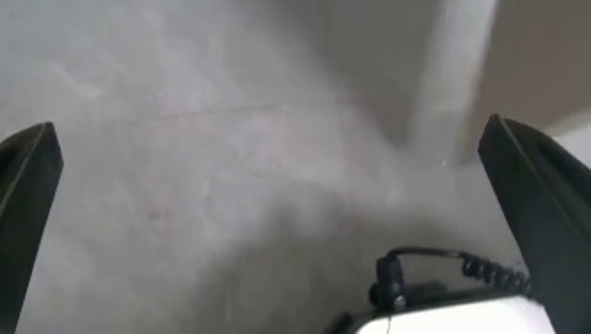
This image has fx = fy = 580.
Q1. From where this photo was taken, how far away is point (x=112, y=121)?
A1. 75.5 cm

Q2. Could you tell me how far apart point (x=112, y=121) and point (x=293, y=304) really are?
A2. 33.9 cm

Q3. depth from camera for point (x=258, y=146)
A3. 77.4 cm

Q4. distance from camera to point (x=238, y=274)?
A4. 74.0 cm

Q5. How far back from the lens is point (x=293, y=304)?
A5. 74.3 cm

